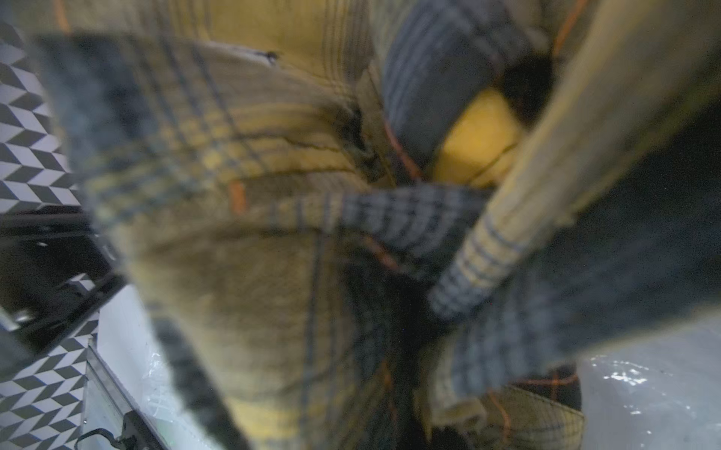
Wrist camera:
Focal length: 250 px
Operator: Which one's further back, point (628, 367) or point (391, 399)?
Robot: Point (628, 367).
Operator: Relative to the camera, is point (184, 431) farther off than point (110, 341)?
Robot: No.
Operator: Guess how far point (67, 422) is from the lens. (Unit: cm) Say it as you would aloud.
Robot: Thirty-seven centimetres.
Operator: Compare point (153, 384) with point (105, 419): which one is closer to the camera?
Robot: Point (153, 384).
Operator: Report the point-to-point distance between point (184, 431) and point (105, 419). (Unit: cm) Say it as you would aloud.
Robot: Twenty-three centimetres.
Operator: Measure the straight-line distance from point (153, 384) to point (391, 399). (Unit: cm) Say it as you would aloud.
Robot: Forty-four centimetres.
